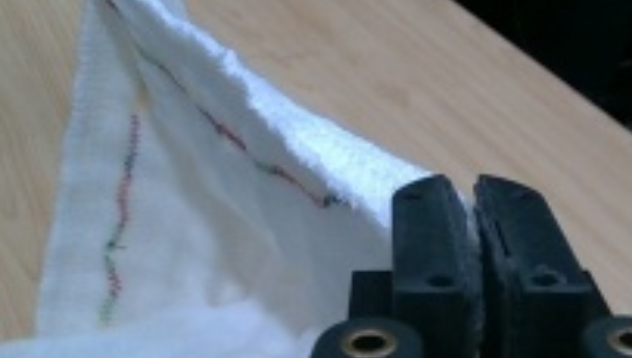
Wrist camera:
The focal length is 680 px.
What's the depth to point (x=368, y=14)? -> 66.4 cm.
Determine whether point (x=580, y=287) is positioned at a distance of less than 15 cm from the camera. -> Yes.
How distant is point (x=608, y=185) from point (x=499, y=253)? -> 47.0 cm.
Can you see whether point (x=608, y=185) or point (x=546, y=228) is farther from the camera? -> Point (x=608, y=185).
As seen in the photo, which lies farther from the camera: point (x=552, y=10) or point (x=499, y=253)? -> Point (x=552, y=10).
